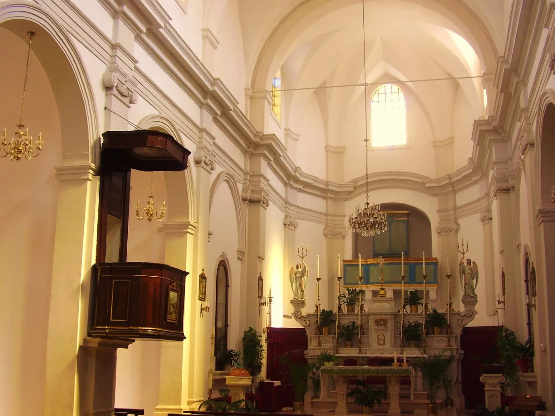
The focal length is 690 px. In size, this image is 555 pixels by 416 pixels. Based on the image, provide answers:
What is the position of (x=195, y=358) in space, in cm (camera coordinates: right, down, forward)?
(-149, 273, 1249)

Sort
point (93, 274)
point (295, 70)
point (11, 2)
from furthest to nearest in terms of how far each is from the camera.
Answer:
point (295, 70), point (93, 274), point (11, 2)

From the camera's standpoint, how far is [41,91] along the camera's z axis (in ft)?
31.3

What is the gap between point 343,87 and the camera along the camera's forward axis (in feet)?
72.7

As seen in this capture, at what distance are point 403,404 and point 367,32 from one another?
10821 mm

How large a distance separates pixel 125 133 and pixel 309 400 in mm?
7523

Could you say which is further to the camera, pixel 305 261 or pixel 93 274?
pixel 305 261

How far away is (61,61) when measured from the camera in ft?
28.5

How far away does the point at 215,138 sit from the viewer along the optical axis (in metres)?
14.3

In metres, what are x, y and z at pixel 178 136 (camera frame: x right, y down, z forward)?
(-1.78, -1.28, 12.29)

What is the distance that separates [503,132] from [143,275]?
996cm

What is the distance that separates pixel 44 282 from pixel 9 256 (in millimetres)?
675

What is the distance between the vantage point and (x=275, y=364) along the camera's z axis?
1703cm

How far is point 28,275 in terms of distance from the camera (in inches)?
372

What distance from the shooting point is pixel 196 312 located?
41.0 ft

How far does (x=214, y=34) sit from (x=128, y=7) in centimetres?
417

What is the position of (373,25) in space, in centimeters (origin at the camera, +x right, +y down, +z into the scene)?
(269, -515, 1930)

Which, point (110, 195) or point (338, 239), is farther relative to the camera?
point (338, 239)

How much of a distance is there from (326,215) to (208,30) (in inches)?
368

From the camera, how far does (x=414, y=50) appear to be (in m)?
20.6

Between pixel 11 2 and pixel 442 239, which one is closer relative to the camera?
pixel 11 2

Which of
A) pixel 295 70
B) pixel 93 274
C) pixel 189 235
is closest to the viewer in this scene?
pixel 93 274

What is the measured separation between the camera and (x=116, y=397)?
12574 mm
